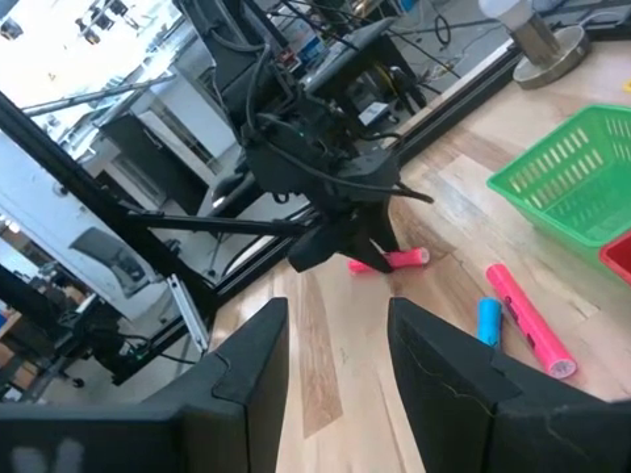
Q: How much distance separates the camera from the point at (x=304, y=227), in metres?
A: 0.755
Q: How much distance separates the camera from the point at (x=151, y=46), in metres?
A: 4.096
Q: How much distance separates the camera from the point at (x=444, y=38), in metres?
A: 4.019
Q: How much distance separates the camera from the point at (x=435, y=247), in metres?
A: 0.485
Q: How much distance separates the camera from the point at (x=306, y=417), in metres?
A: 0.417
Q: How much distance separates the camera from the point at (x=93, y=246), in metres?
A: 3.384
